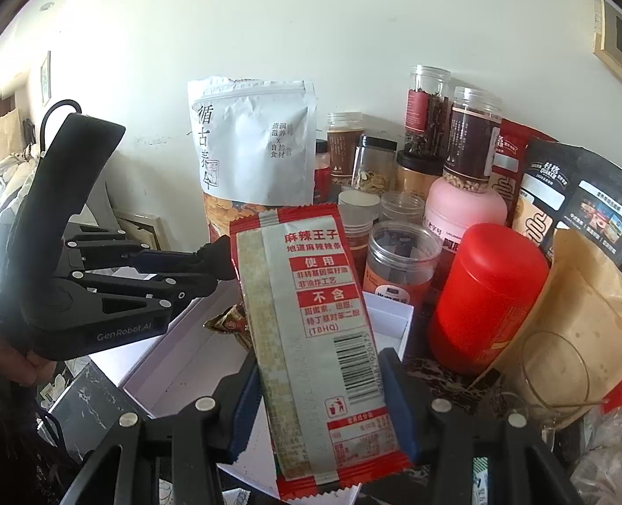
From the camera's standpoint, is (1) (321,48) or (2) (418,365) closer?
(2) (418,365)

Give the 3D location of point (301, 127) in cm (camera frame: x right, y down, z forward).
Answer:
(-1.1, -13.0, 26.0)

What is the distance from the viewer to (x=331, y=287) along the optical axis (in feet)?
0.387

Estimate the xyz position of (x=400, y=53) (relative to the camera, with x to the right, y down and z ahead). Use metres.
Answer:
(0.133, -0.314, 0.320)

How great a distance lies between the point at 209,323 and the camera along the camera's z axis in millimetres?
259

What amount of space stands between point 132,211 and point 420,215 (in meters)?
1.018

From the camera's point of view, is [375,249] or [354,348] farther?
[375,249]

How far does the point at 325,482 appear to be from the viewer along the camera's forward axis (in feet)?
0.254

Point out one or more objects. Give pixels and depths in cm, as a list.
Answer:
- upright spicy-strip snack packet (310, 328): 10.8 cm

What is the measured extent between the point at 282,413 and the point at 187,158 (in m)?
0.697

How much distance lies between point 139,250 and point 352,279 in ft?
0.515

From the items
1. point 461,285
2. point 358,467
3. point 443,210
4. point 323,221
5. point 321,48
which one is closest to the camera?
point 358,467

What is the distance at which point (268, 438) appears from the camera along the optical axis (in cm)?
20.6

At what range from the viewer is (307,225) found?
135mm

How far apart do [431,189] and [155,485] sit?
0.363 meters

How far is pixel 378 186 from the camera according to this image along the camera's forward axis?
0.375 meters

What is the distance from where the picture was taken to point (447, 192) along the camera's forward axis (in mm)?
281

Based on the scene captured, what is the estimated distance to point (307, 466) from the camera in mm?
82
